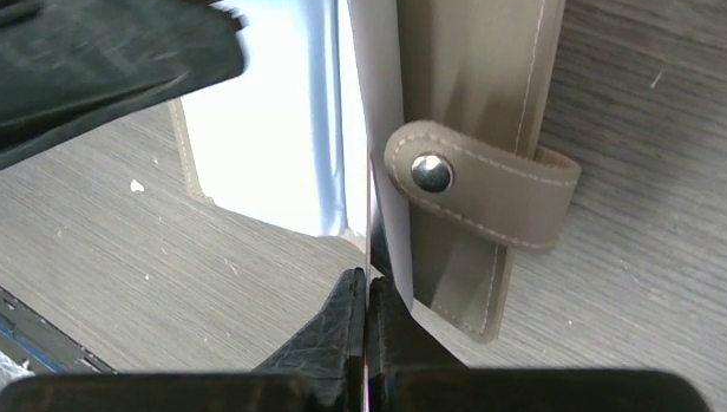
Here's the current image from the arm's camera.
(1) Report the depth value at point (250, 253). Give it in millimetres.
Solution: 238 millimetres
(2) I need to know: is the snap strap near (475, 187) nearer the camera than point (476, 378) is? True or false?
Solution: False
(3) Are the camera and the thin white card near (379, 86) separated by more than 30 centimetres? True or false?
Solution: False
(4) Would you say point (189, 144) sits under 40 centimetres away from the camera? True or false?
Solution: True
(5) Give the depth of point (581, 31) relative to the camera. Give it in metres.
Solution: 0.130 metres
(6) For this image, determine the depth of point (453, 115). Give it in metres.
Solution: 0.137 metres
